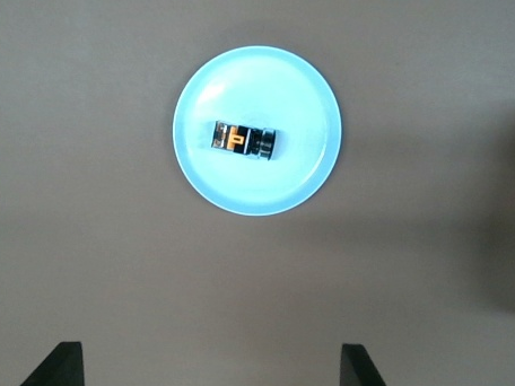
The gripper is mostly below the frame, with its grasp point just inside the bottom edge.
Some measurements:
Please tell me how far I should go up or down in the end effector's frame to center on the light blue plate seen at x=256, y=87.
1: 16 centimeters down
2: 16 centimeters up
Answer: 2
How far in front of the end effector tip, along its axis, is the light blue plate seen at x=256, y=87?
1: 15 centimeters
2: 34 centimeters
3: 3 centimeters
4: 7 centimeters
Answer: 2
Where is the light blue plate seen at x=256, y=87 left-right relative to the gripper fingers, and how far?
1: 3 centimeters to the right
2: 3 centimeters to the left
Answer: 1
